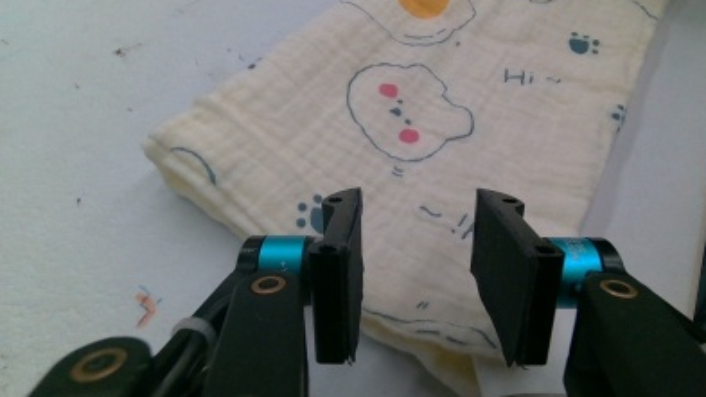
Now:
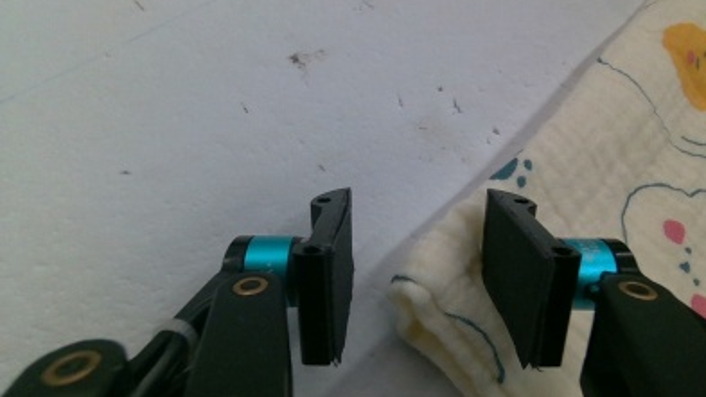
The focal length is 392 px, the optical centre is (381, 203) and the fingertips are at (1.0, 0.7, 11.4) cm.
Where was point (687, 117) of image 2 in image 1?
[408, 23]
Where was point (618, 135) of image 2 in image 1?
[338, 33]
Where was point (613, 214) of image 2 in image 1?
[340, 83]
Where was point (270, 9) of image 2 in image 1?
[103, 27]
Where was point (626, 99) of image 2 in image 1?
[344, 14]
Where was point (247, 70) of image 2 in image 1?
[81, 65]
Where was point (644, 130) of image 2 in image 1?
[362, 29]
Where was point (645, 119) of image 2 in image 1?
[363, 23]
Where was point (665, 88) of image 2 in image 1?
[383, 5]
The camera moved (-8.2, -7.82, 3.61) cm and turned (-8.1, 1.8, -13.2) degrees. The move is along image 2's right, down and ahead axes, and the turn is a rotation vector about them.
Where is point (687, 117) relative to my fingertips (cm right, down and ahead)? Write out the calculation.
Match in image 1: (408, 23)
Lens distortion: small
With the camera's turn undone = (408, 23) rotated by (8.1, -1.8, 13.2) degrees = (447, -37)
Shift in x = 447 - 687 = -240 px
Pixels from centre = 447 - 381 = 66 px
Depth = (focal length * move right - pixels from centre * move ahead) / shift = (392 * (-8.2) - 66 * 3.61) / (-240) = (-3214.4 - 238.26) / (-240) = -3452.66 / (-240) = 14.4 cm
Right of the camera ~ 11.4 cm
Down from the camera ~ -3.2 cm
Offset = (right, down, depth) - fingertips = (11.4, -3.2, 14.4) - (1.0, 0.7, 11.4) = (10.4, -3.9, 3.0) cm
Would closing now pinch that exact spot? no
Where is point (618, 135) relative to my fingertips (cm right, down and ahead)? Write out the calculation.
Match in image 1: (338, 33)
Lens distortion: small
With the camera's turn undone = (338, 33) rotated by (8.1, -1.8, 13.2) degrees = (372, -45)
Shift in x = 372 - 618 = -246 px
Pixels from centre = 372 - 381 = -9 px
Depth = (focal length * move right - pixels from centre * move ahead) / shift = (392 * (-8.2) - (-9) * 3.61) / (-246) = (-3214.4 - (-32.49)) / (-246) = -3181.91 / (-246) = 12.9 cm
Right of the camera = (x - centre x) * depth / focal length = (618 - 381) * 12.9 / 392 = 7.8 cm
Down from the camera = (y - centre y) * depth / focal length = (135 - 203) * 12.9 / 392 = -2.2 cm
Offset = (right, down, depth) - fingertips = (7.8, -2.2, 12.9) - (1.0, 0.7, 11.4) = (6.8, -2.9, 1.5) cm
Would closing now pinch that exact spot? no
